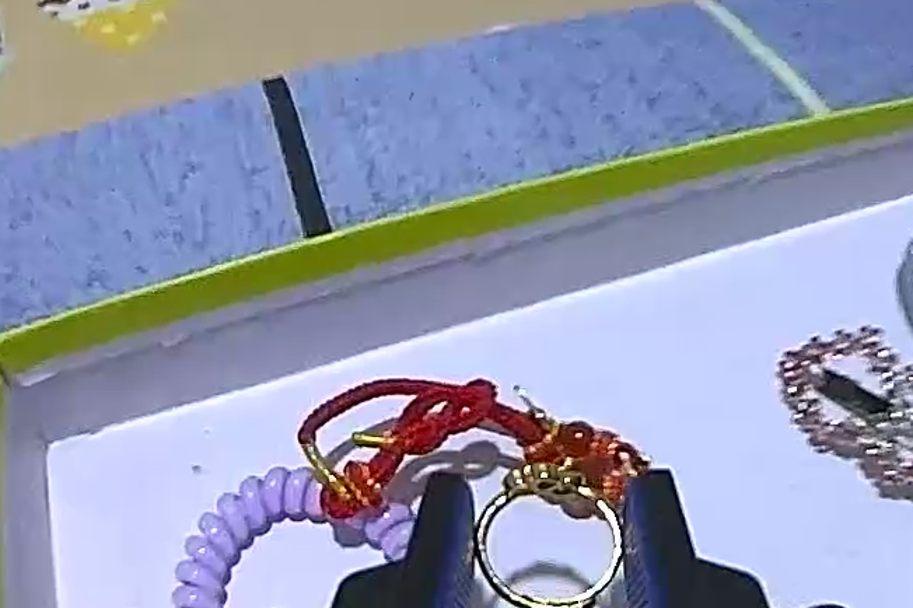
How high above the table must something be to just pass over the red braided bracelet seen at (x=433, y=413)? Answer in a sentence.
Its top is 2.3 cm up.
